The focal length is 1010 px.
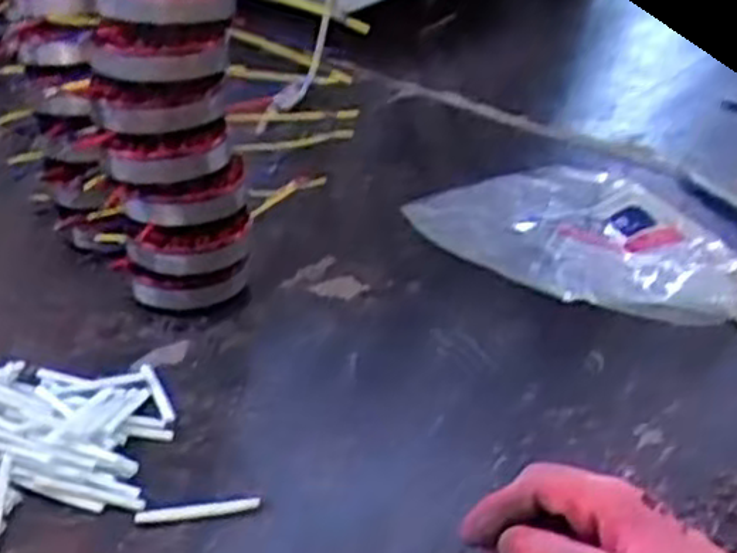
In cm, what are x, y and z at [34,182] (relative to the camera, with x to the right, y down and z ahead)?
(-25.6, -7.2, 77.0)

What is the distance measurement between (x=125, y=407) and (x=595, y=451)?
0.930ft

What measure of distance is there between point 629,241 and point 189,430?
0.365 m

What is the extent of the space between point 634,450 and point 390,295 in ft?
0.688

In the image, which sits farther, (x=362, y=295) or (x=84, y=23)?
(x=362, y=295)

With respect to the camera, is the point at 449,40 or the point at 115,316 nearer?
the point at 115,316

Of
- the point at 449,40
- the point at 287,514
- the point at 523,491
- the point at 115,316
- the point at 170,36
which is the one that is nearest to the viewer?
the point at 523,491

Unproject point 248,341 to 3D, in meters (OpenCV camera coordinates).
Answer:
(-0.081, 0.044, 0.681)

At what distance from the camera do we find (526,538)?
1.573 feet

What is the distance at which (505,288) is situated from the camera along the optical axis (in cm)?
72.6

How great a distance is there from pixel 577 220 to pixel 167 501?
15.75 inches

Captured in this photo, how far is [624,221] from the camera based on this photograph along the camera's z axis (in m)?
0.799

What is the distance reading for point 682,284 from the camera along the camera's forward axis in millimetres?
703

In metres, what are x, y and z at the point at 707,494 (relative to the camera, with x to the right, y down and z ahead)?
(0.192, 0.123, 0.572)

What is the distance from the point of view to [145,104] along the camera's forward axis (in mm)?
641

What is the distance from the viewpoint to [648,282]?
690 mm

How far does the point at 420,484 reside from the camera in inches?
22.84

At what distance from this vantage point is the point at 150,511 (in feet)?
1.779

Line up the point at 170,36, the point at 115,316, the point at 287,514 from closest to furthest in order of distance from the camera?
the point at 287,514 < the point at 170,36 < the point at 115,316

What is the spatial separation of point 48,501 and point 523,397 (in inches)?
11.61

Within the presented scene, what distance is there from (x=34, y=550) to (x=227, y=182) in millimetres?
269

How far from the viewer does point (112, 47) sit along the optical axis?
0.624m

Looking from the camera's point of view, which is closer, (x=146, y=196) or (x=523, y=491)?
(x=523, y=491)
